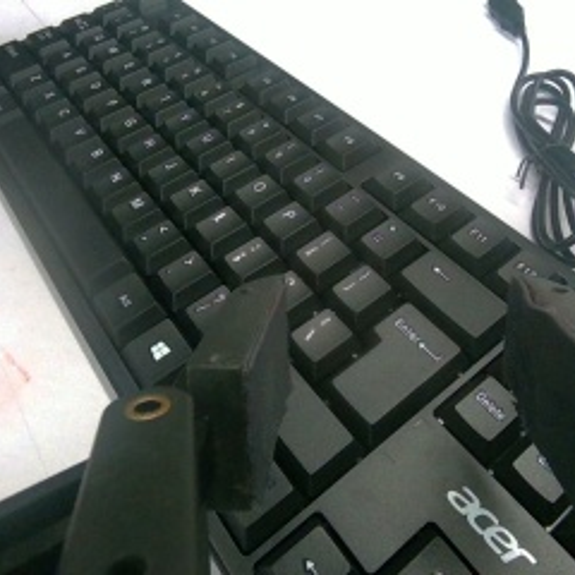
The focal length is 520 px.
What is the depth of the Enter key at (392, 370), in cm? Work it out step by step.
Physical size ≈ 3.4 cm
Opposite edges: (346, 411), (438, 331)
Size in the image = √((438 − 346)² + (411 − 331)²) = 122 px
Distance from the camera = focal length × physical size / size in the image = 520 × 3.4 / 122 = 14.5 cm
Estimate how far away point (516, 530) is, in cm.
11.9
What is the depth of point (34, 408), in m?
0.16
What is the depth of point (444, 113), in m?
0.24
